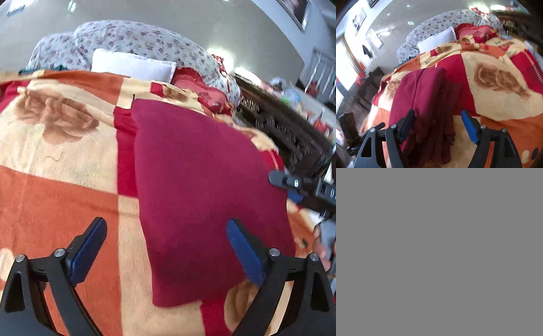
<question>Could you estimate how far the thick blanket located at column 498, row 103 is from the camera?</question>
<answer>Around 13.4 centimeters.</answer>
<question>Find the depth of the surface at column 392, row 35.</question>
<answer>Approximately 94.7 centimeters.</answer>
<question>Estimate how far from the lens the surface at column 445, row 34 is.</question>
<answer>I'd say 58.4 centimeters.</answer>
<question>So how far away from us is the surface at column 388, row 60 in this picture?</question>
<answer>The depth is 133.3 centimeters.</answer>
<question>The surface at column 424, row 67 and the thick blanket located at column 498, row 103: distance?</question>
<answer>They're about 40.3 centimeters apart.</answer>
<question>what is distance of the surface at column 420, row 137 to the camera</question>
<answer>The camera is 10.5 centimeters from the surface at column 420, row 137.</answer>
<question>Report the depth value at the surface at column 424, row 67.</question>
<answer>I'd estimate 44.2 centimeters.</answer>
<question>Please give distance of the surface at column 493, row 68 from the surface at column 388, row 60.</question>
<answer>I get 172.9 centimeters.</answer>
